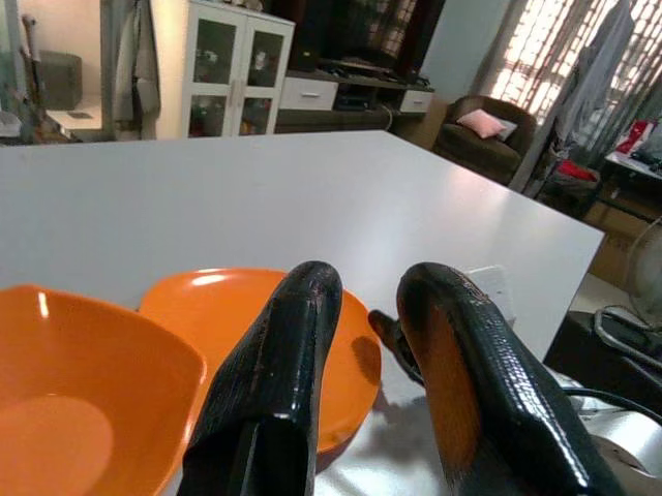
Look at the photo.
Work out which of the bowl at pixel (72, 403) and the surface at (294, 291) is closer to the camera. the surface at (294, 291)
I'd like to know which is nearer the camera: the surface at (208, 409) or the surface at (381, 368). the surface at (208, 409)
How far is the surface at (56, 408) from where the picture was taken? roughly 28.9 centimetres
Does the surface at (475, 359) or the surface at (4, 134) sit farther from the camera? the surface at (4, 134)
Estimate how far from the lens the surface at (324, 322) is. roughly 8.8 centimetres
